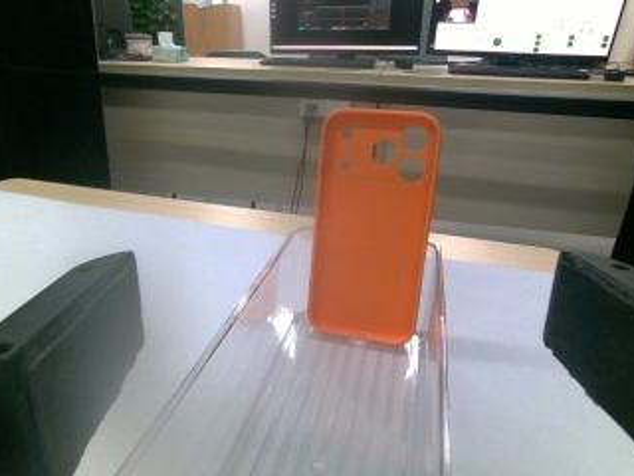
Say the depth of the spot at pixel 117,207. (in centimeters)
56.9

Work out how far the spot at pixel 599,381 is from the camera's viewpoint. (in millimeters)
81

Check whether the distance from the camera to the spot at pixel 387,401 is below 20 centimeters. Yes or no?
No.

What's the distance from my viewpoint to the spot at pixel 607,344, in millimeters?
78

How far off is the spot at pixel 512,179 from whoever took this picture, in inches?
57.5

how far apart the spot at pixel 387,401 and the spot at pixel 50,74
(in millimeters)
1432

